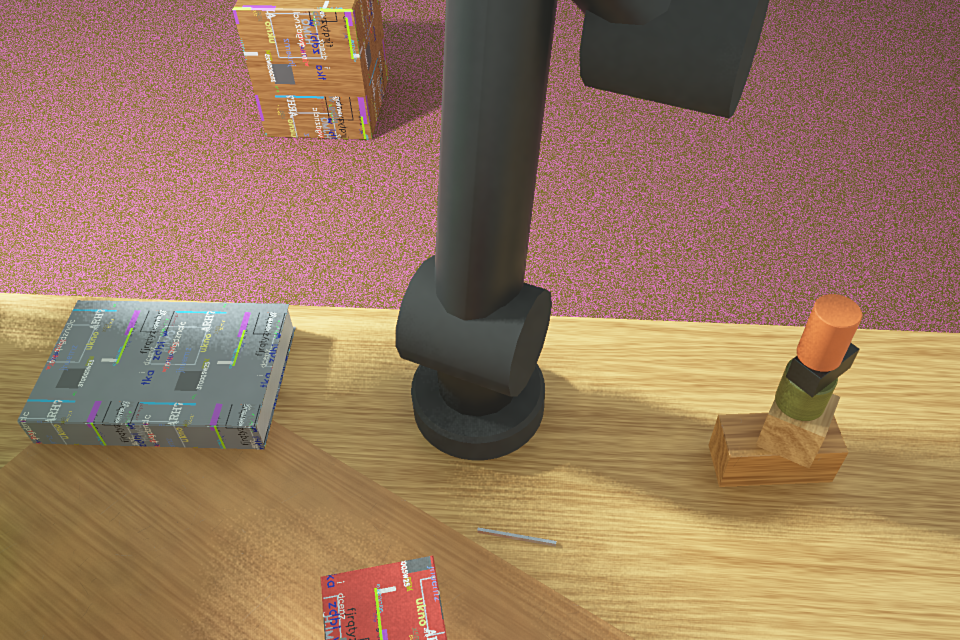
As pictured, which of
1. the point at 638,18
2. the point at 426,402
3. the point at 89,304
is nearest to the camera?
the point at 638,18

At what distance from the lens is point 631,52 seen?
0.52 meters

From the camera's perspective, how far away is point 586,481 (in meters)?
0.72

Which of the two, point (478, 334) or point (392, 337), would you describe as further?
point (392, 337)

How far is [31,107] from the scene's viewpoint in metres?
2.47

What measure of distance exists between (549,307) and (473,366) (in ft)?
0.30

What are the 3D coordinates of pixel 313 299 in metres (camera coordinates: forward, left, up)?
(1.919, 0.383, 0.047)

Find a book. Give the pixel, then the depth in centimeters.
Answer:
[162,375], 76.5 centimeters

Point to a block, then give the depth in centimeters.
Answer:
[762, 463], 68.7 centimeters

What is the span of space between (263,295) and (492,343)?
139.2cm

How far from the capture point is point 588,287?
1923 millimetres

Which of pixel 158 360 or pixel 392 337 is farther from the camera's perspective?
pixel 392 337

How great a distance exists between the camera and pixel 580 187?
2163 mm

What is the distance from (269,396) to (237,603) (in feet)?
0.62

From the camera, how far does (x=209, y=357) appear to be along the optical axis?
2.553ft

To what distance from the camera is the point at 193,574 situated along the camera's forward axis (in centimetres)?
67.2

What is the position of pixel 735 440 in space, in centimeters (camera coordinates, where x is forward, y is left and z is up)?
(68.8, -21.1, -10.0)

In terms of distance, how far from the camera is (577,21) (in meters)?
2.73

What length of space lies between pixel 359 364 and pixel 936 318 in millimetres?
1517
